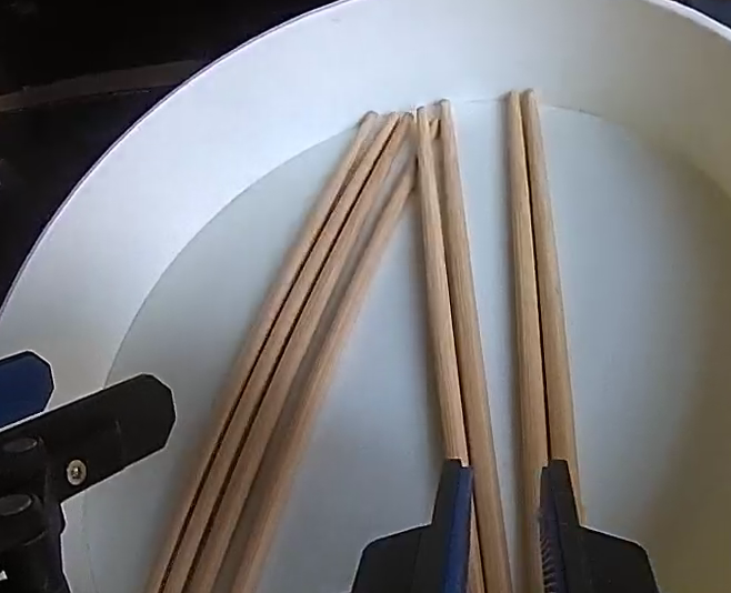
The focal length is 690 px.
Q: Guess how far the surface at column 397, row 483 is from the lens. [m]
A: The depth is 0.200 metres.
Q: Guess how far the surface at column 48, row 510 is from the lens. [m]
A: The depth is 0.112 metres.
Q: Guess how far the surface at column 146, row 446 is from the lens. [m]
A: The depth is 0.155 metres.
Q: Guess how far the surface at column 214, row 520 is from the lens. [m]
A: The depth is 0.214 metres.
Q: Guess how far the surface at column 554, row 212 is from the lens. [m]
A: The depth is 0.229 metres.
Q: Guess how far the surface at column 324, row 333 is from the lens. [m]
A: The depth is 0.239 metres.
